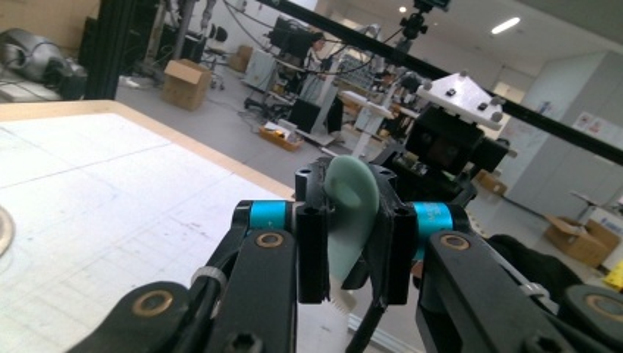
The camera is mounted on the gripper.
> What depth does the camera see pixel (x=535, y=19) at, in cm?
416.6 centimeters
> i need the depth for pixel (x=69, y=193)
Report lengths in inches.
13.7 inches
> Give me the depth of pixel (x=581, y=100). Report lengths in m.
3.997 meters
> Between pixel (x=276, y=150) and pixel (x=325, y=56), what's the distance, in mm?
1509 millimeters
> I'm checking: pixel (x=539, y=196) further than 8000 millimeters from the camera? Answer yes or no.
no
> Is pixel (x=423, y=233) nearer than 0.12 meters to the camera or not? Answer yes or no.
yes
